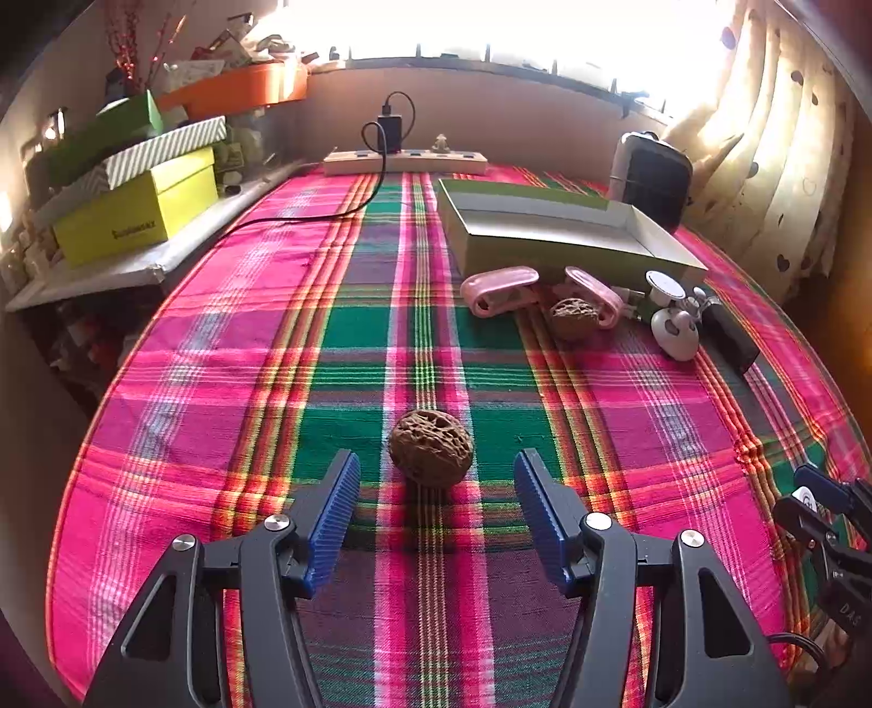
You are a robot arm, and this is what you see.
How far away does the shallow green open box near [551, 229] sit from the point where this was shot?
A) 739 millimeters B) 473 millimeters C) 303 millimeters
C) 303 millimeters
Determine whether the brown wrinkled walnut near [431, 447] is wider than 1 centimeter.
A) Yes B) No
A) Yes
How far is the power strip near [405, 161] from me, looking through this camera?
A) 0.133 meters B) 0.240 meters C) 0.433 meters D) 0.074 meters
C) 0.433 meters
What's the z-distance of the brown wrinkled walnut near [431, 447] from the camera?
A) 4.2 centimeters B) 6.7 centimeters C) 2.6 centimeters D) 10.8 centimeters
D) 10.8 centimeters
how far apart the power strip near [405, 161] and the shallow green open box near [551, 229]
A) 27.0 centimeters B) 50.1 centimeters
A) 27.0 centimeters
